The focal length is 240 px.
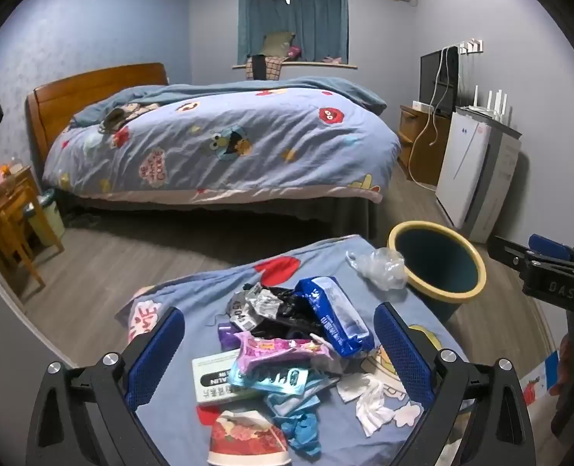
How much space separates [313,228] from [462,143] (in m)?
0.854

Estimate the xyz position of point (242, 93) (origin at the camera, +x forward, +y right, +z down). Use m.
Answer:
(0.794, -0.169, -0.544)

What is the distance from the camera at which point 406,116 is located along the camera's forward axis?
1.429 meters

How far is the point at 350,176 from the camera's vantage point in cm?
54.9

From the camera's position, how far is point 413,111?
126.6cm

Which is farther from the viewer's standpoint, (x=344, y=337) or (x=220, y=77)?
(x=220, y=77)

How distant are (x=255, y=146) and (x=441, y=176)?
1067mm

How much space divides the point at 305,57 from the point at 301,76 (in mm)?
611

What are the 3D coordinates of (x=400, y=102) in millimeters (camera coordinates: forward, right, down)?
(2474, 1475, -1695)

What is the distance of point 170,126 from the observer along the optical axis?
0.732 meters

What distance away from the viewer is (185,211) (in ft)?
3.523

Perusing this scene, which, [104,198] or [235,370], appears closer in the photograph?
[235,370]

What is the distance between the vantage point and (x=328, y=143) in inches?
23.34

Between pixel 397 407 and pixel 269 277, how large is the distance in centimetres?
32.0

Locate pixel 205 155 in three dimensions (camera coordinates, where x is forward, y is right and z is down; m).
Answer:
(0.721, -0.267, -0.260)

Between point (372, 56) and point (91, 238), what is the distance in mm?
3333

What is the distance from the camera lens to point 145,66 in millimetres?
1775

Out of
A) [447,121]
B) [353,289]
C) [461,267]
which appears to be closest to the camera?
[353,289]

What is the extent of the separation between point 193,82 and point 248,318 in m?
3.677

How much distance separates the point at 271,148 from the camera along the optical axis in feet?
2.181

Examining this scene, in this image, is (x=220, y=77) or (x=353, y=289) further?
(x=220, y=77)

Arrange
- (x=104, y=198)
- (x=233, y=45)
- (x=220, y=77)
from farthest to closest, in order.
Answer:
(x=220, y=77) > (x=233, y=45) > (x=104, y=198)

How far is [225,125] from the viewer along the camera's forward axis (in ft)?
2.260
